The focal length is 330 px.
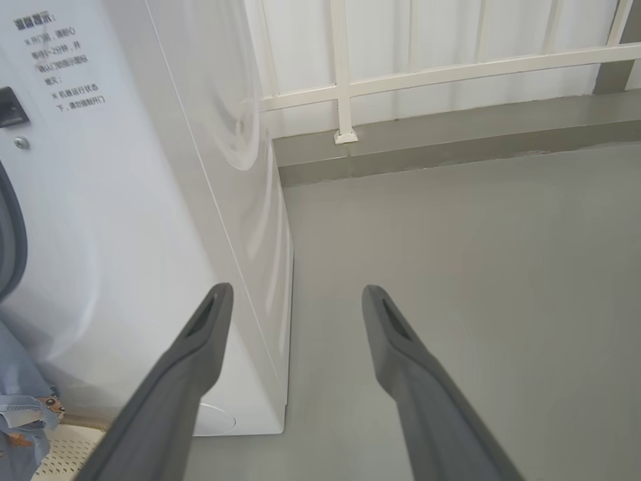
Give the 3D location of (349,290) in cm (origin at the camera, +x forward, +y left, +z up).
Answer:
(63.6, -5.5, -9.6)

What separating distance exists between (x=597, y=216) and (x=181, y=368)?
89.3cm

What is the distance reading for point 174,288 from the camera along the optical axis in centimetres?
24.8

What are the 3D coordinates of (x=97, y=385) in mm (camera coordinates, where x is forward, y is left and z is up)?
(330, 242, -159)

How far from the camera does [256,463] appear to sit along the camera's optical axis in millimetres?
407

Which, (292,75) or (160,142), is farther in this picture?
(292,75)

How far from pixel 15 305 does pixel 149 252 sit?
19.1 cm

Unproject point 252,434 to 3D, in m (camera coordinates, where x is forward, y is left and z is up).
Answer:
(0.408, 0.087, -0.248)

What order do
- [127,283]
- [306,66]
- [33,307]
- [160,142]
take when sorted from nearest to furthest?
1. [160,142]
2. [127,283]
3. [33,307]
4. [306,66]

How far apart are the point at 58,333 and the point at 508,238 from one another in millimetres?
765

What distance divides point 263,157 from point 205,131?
0.770 ft

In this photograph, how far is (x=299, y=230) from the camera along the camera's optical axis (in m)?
0.813

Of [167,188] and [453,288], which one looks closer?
[167,188]

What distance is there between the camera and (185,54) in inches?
8.84

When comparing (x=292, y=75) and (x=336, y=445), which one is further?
(x=292, y=75)

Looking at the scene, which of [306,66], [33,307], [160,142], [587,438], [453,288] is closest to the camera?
[160,142]

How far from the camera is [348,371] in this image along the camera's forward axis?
0.500 meters

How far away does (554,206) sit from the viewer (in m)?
0.767

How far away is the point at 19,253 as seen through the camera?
244mm

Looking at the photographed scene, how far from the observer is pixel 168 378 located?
0.064m

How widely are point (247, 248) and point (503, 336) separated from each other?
0.416 m

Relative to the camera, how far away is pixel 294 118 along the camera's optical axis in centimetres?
101.9

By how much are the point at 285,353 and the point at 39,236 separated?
1.175ft
